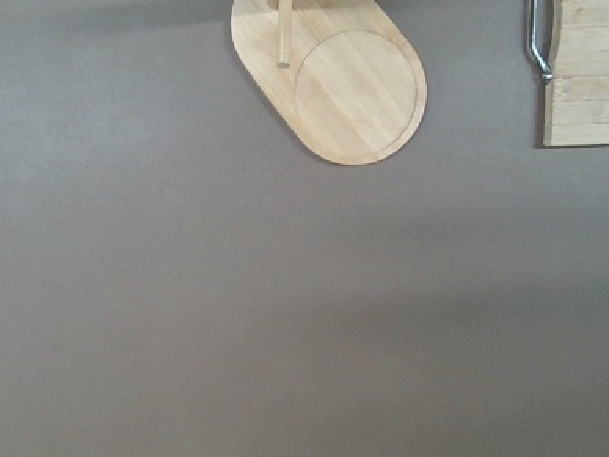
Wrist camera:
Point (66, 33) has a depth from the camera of 57.8 cm.
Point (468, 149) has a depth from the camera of 63.2 cm.
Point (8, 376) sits 60.6 cm from the camera.
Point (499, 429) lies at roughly 66.7 cm from the camera.
